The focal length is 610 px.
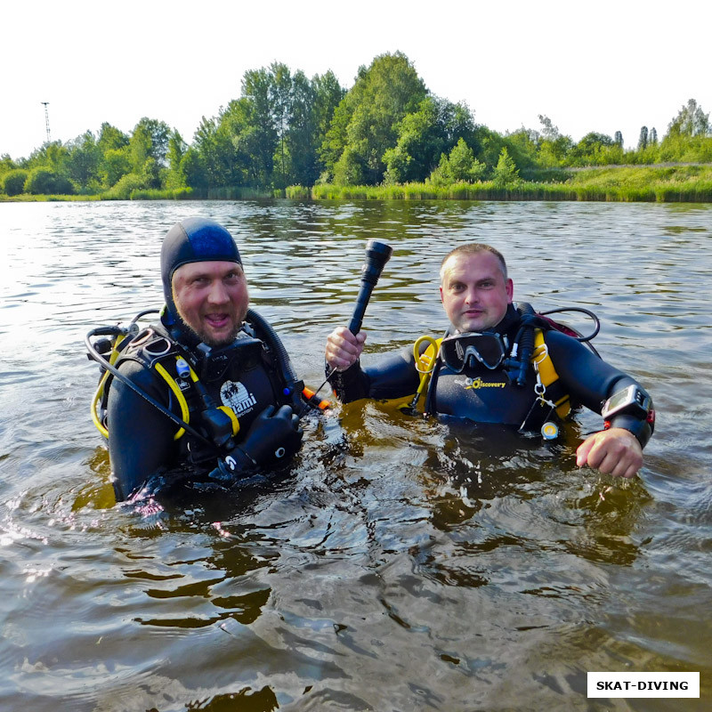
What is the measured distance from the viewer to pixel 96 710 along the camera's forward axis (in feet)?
6.42

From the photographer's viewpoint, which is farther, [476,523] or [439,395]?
[439,395]

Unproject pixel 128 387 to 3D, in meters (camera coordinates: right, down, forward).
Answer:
(-1.17, 0.16, 3.13)

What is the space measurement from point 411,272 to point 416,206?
2022 cm

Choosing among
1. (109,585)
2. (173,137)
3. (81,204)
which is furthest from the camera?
(173,137)

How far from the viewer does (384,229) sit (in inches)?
747

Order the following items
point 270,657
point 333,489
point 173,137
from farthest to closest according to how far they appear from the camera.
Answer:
point 173,137 > point 333,489 > point 270,657

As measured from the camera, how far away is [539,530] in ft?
9.70

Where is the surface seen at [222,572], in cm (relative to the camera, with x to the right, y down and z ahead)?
(-58, 95, 267)

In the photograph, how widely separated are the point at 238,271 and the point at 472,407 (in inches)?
68.0

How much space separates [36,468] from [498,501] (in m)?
2.93

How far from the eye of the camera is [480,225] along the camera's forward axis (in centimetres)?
1948

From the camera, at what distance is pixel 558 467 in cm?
363

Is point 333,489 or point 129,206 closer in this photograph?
point 333,489

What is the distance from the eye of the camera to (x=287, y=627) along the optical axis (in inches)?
90.7

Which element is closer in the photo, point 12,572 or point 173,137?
point 12,572

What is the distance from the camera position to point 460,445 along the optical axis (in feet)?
12.9

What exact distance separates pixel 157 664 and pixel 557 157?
235ft

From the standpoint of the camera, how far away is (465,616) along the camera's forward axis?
92.0 inches

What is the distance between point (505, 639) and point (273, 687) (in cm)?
84

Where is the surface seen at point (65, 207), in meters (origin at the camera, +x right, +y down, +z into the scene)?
(-23.53, -12.00, 49.44)

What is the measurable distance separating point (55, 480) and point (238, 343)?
1490 mm

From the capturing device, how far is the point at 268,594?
8.21 feet
